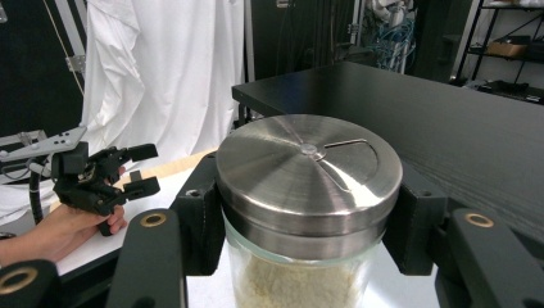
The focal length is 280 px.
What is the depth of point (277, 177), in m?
0.071
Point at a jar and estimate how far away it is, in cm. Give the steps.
Location: (311, 170)
Opposite edges: (223, 211), (389, 211)
Size in the image = 389 - 223 = 166 px
Physical size ≈ 4.2 cm
Distance from the camera = focal length · physical size / size in the image = 280 · 4.2 / 166 = 7.1 cm
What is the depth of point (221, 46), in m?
1.700
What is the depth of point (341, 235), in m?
0.065
